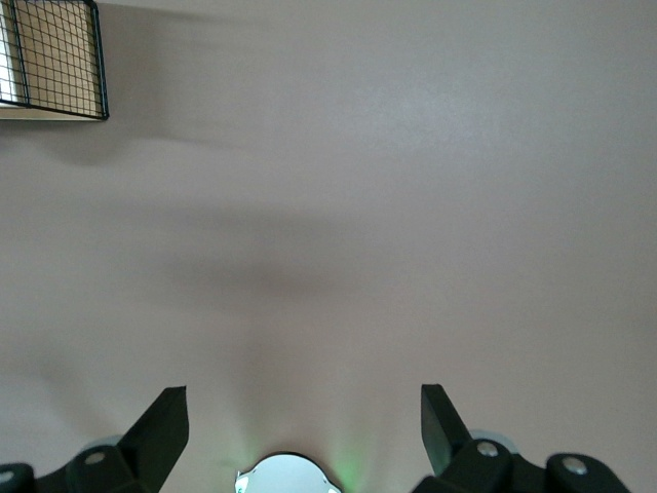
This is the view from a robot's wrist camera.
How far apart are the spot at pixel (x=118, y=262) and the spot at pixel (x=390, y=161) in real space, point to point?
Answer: 17.9 inches
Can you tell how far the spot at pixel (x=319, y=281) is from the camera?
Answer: 24.3 inches
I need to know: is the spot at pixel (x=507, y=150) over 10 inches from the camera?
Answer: Yep
